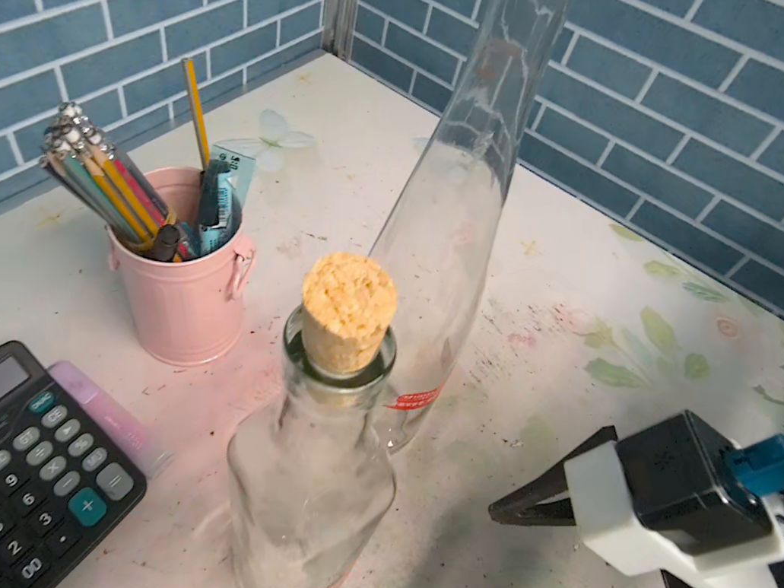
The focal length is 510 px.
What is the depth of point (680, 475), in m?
0.155
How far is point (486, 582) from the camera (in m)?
0.352
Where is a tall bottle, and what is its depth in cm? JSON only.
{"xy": [436, 239], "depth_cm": 24.4}
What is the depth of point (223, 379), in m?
0.416
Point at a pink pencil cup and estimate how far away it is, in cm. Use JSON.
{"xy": [187, 300], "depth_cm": 36.2}
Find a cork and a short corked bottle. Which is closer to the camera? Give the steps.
Cork: at (349, 294), depth ≈ 11.7 cm
Short corked bottle: at (314, 487), depth ≈ 17.4 cm
Comparison: 11.7 < 17.4
Closer to the camera: cork
